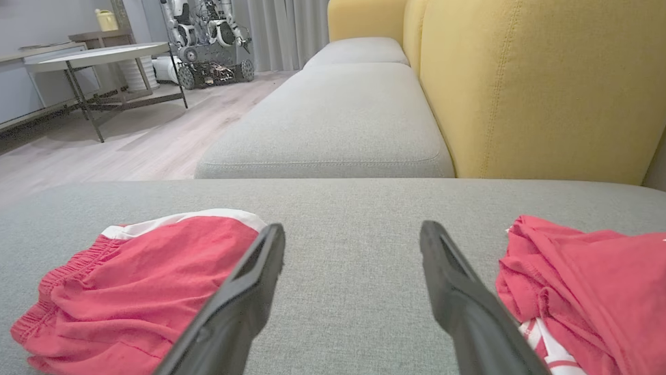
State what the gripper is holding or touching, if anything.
Nothing, its jaws are open and empty.
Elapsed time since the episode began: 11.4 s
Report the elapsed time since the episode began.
The elapsed time since the episode began is 11.4 s.
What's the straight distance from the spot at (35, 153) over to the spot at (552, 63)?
98.9in.
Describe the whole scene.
Two red and white pieces of fabric lie on a grey cushioned seat, one on each side of an open gripper. Behind them, more grey seating runs along a yellow upholstered back. In the background there are a table with dark legs, a wheeled robot and grey curtains on a light wood-look floor.
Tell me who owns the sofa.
The photo doesn't show who owns the sofa, so I can't tell.
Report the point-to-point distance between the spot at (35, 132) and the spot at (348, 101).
99.8in.
